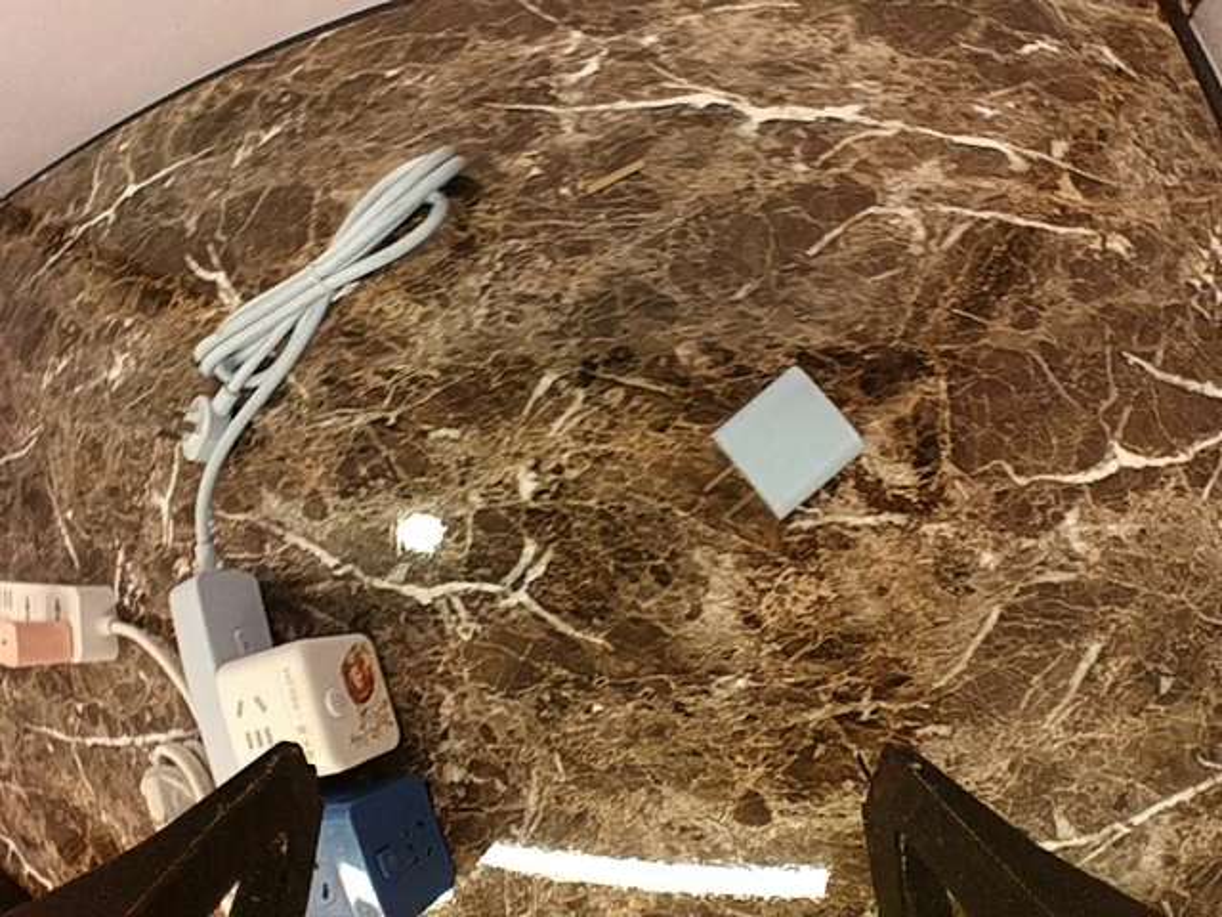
Query: If you widened the canvas to add room next to the white cube adapter at (787,440) on the side away from the small white adapter at (316,692), which edge would you extend, right or left?
a) left b) right
Result: b
Query: Which horizontal direction in the camera image points from the small white adapter at (316,692) toward the white cube adapter at (787,440): left or right?
a) left b) right
Result: b
Query: Picture a shutter sliding down over the image from the top. Which gets covered first: the white cube adapter at (787,440) or the small white adapter at (316,692)?
a) the white cube adapter b) the small white adapter
Result: a
